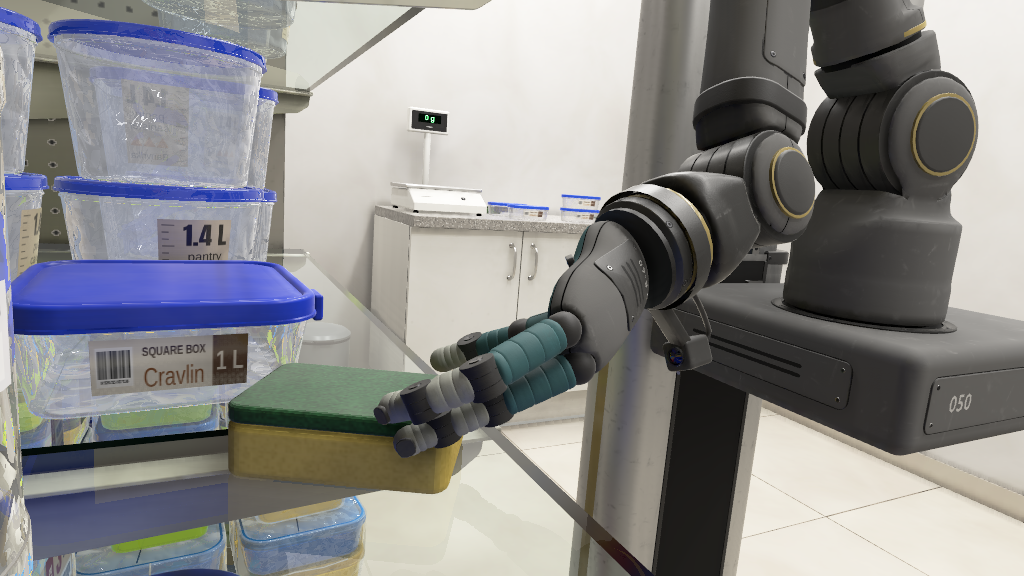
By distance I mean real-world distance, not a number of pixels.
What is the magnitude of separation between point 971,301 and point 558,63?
6.450 ft

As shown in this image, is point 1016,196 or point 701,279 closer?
point 701,279

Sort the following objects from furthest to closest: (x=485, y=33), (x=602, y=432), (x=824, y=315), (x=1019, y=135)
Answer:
(x=485, y=33) > (x=1019, y=135) > (x=602, y=432) > (x=824, y=315)

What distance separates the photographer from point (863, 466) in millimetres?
2430

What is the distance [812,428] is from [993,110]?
4.808 ft

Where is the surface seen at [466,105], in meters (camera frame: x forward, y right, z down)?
(2.748, -0.206, -0.826)

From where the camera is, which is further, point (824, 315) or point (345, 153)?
point (345, 153)

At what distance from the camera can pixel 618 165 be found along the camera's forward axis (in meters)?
3.164

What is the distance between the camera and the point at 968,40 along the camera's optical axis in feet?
7.287

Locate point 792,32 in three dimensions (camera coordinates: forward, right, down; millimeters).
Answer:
(360, 166, -152)

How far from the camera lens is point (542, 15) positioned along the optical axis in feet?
9.283

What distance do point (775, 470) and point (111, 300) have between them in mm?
2463

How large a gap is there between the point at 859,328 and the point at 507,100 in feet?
8.290

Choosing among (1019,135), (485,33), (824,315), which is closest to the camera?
(824,315)

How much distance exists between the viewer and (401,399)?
22.1 cm

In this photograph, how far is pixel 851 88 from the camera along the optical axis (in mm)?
518

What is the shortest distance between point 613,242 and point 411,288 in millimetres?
1962

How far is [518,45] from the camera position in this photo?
2805 mm

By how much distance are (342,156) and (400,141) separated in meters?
0.260

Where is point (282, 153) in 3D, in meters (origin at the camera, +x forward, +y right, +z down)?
(0.977, -0.369, -0.217)

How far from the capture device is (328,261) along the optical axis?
8.548ft

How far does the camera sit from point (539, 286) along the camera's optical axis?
2.435 meters
